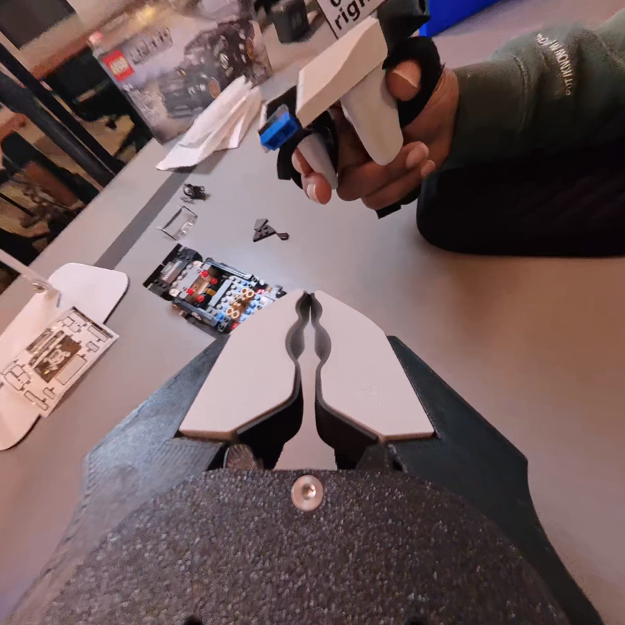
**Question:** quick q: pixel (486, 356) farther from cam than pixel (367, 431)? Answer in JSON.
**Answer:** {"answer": true}

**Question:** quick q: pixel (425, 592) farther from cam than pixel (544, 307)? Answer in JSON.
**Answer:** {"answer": false}

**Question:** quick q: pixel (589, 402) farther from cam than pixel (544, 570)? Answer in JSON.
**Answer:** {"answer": true}

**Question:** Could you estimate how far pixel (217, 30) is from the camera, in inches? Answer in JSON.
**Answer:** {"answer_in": 17.1}

